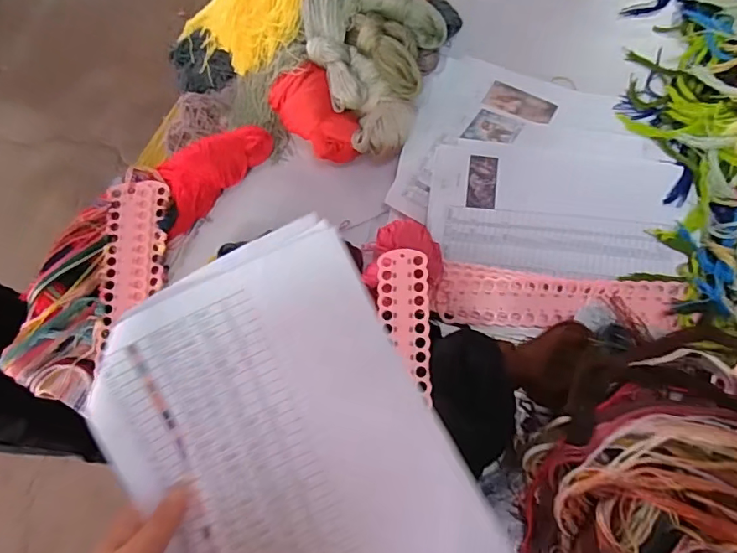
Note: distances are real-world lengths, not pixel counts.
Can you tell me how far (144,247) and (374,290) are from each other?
319 millimetres

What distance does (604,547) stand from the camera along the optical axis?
0.48 m

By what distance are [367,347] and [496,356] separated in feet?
0.68

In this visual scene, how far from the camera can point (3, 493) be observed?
46.77 inches

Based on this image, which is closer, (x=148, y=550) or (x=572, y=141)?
(x=148, y=550)

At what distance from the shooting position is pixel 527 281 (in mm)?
599

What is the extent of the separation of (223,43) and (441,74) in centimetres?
31.3

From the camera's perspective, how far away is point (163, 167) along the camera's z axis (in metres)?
0.67

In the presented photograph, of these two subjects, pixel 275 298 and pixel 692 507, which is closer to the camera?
pixel 275 298

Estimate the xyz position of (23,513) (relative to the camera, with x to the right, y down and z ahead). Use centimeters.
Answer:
(-82.9, 56.7, 120.4)

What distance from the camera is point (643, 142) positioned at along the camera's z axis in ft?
2.05

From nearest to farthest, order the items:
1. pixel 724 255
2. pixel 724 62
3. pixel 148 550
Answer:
1. pixel 148 550
2. pixel 724 255
3. pixel 724 62

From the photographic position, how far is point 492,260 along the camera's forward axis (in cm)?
60.8

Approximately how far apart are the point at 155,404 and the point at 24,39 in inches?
67.87

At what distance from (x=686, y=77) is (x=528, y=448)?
52.8 centimetres

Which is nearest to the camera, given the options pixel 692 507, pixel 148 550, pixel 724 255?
pixel 148 550

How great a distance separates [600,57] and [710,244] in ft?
0.97

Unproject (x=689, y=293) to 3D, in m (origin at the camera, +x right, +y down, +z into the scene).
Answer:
(0.363, 0.018, 0.571)

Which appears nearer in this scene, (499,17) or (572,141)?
(572,141)

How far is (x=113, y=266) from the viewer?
0.65 metres

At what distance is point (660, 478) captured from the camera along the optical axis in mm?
483

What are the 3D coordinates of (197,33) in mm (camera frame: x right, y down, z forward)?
(-249, -355, 696)

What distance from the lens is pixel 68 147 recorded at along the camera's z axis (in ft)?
5.00
